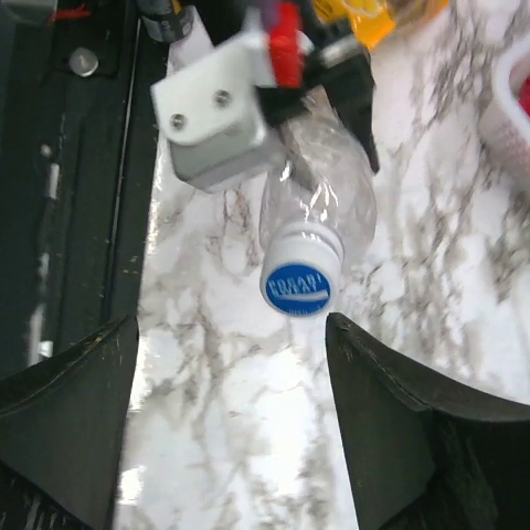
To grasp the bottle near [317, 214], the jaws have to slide right.
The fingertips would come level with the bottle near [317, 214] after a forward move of 0.051 metres.
